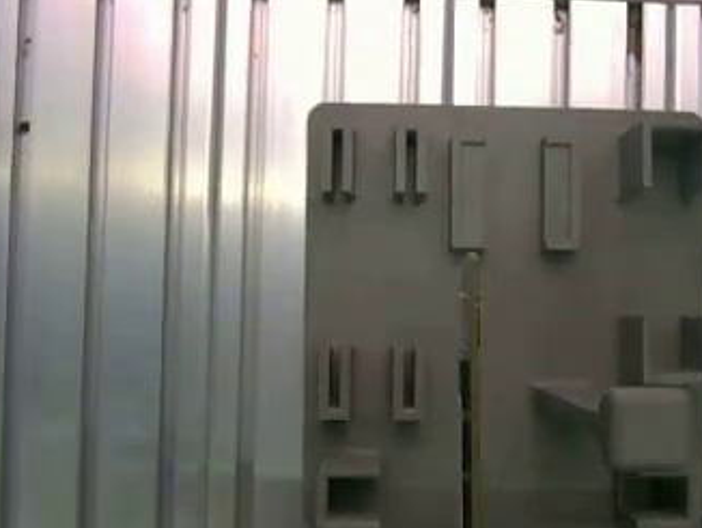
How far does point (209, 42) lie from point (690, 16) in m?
0.255

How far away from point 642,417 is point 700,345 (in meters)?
0.131

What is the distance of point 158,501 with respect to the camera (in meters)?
0.437

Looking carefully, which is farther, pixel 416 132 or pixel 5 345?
pixel 5 345

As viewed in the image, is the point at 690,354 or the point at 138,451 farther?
the point at 138,451

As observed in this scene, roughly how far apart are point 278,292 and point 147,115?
0.373 ft

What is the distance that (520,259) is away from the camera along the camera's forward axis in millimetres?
433

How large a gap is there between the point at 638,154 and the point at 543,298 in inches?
3.36

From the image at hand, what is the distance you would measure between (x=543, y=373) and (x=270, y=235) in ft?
0.515

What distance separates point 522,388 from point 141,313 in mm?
198

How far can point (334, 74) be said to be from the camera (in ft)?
1.490

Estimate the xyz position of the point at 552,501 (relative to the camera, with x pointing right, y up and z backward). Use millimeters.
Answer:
(103, -122, -426)

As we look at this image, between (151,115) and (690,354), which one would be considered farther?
(151,115)

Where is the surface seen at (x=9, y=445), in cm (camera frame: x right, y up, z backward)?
(-17.2, -9.2, -44.1)

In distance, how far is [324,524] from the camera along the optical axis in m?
0.391

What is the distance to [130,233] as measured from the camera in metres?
0.447

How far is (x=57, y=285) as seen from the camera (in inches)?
17.56

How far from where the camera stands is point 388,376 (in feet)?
1.411

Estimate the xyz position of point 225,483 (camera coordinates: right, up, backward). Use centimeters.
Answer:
(-6.4, -11.2, -43.6)

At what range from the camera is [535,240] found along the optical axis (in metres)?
0.433

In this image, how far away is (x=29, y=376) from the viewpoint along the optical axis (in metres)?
0.443
